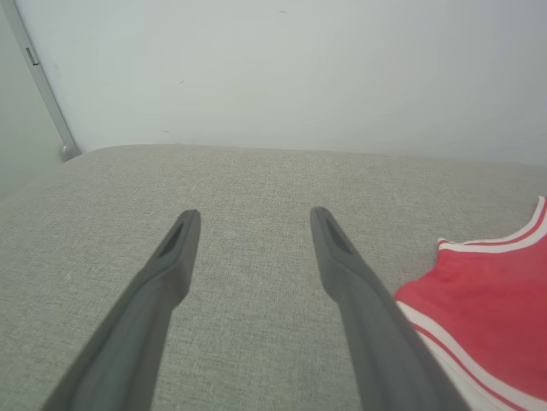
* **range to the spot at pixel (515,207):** 0.263 metres
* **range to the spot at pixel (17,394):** 0.147 metres
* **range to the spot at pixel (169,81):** 0.566 metres
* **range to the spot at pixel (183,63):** 0.540 metres
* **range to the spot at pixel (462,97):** 0.486 metres
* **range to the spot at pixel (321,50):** 0.485 metres
